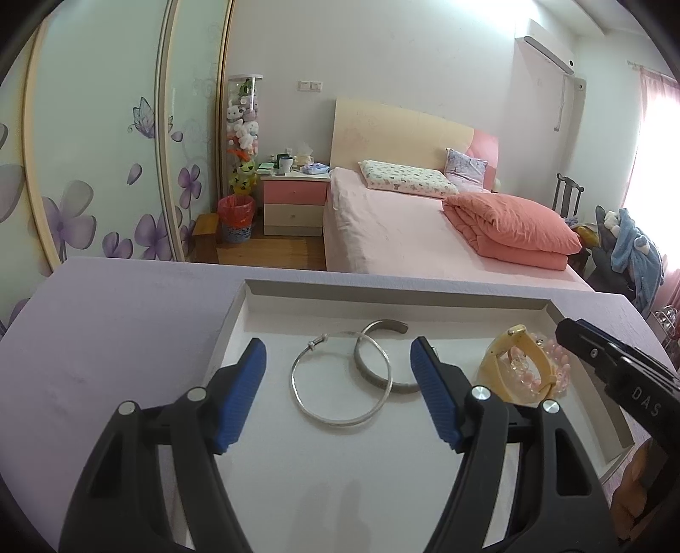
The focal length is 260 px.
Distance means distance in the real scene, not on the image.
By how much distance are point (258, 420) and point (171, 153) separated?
1.440m

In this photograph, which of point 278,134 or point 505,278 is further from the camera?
point 278,134

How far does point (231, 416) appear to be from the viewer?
6.8 cm

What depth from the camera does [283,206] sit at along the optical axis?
5.751 feet

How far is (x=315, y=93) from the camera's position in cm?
160.7

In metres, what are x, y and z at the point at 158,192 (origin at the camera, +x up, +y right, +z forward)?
(0.431, -0.906, 1.032)

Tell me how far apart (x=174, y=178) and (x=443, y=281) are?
1.439 meters

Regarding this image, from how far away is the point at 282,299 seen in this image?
210 millimetres

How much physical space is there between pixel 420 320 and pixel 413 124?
6.645ft

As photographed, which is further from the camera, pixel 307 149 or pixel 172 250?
pixel 307 149

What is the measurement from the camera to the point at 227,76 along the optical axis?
1.410 metres

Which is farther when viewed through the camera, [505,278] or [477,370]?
[505,278]

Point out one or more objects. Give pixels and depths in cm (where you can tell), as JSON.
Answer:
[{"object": "thin silver bangle", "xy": [294, 385]}, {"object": "wide silver cuff", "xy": [398, 387], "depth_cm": 16.9}, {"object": "shallow white tray", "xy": [399, 297], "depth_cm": 21.8}, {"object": "bedside cabinet", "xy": [293, 204], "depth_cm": 174.9}, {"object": "pink bed", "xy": [403, 225], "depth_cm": 120.2}]

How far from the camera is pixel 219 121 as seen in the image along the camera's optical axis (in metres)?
1.564

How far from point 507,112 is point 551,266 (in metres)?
1.691

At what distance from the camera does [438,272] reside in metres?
0.904

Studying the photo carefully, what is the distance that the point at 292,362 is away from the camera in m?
0.182

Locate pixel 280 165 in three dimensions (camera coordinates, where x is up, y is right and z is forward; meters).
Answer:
(0.791, -0.412, 1.694)
